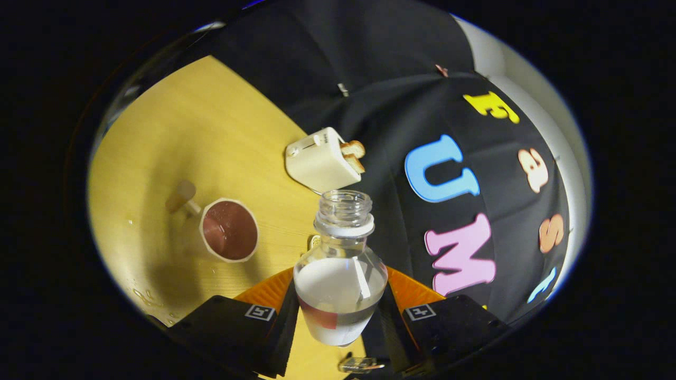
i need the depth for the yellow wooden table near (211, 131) 26.6 cm
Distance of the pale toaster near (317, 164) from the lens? 42.0 cm
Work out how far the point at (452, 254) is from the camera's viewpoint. 52.9 cm
